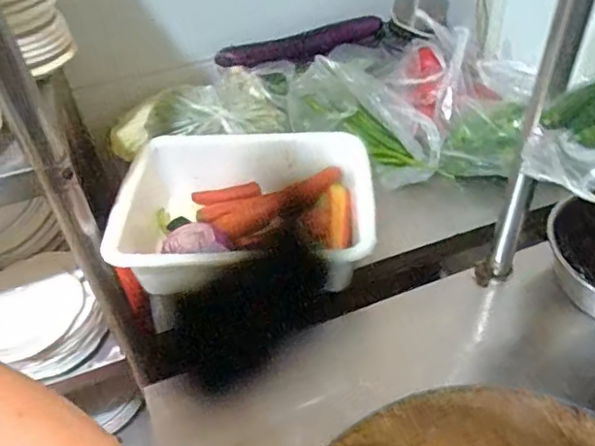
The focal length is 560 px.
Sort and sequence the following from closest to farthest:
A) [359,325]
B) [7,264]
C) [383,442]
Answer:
1. [383,442]
2. [359,325]
3. [7,264]

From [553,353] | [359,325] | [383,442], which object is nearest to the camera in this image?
[383,442]

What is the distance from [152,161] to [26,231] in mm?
275

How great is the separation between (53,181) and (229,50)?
1.647ft

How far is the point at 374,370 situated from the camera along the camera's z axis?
29.87 inches

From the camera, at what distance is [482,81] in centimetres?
104.5

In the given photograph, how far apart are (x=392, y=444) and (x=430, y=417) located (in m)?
0.046

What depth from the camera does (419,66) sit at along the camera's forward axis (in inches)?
41.56

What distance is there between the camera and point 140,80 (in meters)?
1.115

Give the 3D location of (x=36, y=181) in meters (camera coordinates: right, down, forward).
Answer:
(-0.325, -0.051, 0.707)

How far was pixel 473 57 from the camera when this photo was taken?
3.418 ft

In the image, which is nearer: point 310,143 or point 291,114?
point 310,143

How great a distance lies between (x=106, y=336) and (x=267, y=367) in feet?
1.119

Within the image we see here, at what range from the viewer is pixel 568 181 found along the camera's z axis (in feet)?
2.004

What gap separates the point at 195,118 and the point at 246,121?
0.093 metres

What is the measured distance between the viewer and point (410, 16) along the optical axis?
1.155 metres

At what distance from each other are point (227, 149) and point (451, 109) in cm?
40.4

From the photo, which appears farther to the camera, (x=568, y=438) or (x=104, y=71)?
(x=104, y=71)

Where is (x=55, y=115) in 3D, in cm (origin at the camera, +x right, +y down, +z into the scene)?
(-39.2, -17.4, 92.0)

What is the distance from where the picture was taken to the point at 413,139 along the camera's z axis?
0.999 meters

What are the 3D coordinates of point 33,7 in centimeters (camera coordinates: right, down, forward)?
(-36.5, -29.9, 78.4)

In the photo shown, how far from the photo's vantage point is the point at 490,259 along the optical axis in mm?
847

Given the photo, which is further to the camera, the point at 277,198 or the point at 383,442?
the point at 277,198
